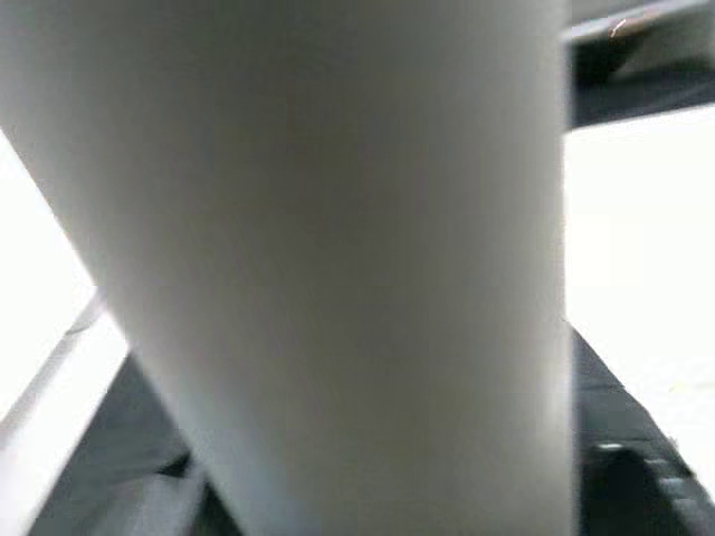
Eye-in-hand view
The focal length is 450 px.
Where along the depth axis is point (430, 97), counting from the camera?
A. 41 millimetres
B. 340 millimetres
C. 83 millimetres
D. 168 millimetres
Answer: A.
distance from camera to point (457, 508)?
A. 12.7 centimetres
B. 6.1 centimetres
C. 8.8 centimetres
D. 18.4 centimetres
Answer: B.
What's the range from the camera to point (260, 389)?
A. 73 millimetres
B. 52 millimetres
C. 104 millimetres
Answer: B.
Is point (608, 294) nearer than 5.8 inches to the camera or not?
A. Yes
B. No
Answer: B.
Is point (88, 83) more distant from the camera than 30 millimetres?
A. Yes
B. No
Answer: A.
